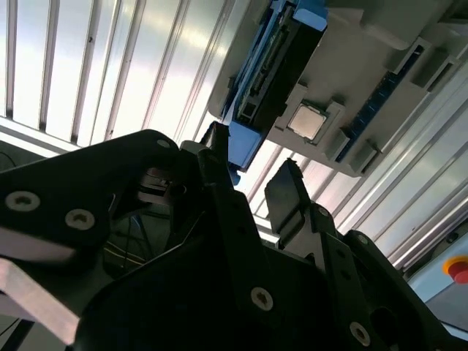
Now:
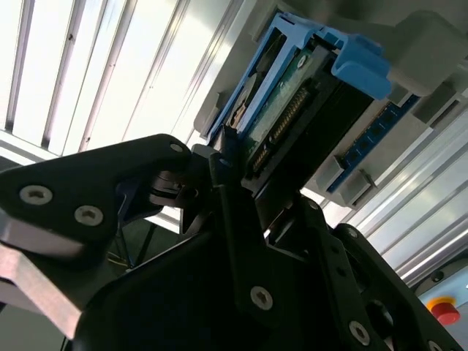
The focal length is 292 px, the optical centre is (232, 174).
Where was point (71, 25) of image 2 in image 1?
[90, 29]
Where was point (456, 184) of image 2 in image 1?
[460, 144]
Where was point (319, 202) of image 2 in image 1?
[329, 174]
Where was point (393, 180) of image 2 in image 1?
[397, 144]
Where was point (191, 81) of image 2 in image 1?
[199, 70]
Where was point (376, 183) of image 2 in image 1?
[382, 149]
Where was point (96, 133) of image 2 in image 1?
[118, 125]
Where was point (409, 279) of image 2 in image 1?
[425, 244]
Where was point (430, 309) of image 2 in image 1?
[446, 270]
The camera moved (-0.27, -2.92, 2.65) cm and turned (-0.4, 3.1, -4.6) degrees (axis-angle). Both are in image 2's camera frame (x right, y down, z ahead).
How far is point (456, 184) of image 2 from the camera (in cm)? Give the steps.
In image 1: (460, 144)
Lens distortion: small
Without the rotation = (460, 144) rotated by (0.4, -3.1, 4.6) degrees = (437, 160)
Shift in y = 160 − 184 = -24 px
Pixels from centre = 160 − 174 = -14 px
Depth = (focal length × move down − pixels from centre × move ahead) / shift = (292 × (-2.92) − (-14) × 2.65) / (-24) = (-852.64 − (-37.1)) / (-24) = -815.54 / (-24) = 34.0 cm
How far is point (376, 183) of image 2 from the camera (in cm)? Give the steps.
In image 1: (382, 149)
Lens distortion: small
Without the rotation = (382, 149) rotated by (0.4, -3.1, 4.6) degrees = (364, 159)
Shift in y = 159 − 183 = -24 px
Pixels from centre = 159 − 174 = -15 px
Depth = (focal length × move down − pixels from centre × move ahead) / shift = (292 × (-2.92) − (-15) × 2.65) / (-24) = (-852.64 − (-39.75)) / (-24) = -812.89 / (-24) = 33.9 cm
